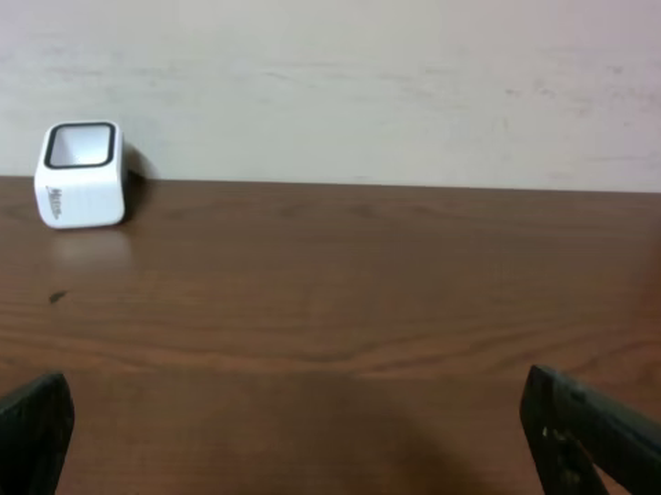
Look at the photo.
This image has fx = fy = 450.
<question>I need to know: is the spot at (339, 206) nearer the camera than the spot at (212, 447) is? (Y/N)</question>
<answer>N</answer>
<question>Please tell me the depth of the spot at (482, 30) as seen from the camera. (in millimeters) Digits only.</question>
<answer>532</answer>
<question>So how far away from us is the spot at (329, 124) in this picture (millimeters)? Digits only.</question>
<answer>576</answer>
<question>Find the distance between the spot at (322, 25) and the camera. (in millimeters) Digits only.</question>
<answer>516</answer>
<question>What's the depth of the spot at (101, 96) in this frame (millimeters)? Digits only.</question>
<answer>535</answer>
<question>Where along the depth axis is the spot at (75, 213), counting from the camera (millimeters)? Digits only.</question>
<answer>454</answer>
